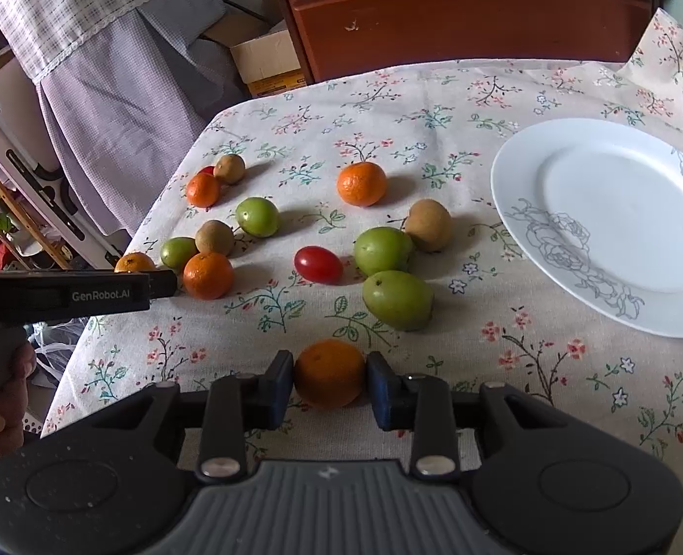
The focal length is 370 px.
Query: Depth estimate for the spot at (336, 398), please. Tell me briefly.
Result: Depth: 13.5 cm.
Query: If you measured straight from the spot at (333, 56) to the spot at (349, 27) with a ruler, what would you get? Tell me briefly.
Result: roughly 4.3 cm
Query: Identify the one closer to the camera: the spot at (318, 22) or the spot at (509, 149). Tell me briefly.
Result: That's the spot at (509, 149).
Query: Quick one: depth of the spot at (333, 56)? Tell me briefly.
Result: The depth is 36.6 cm.
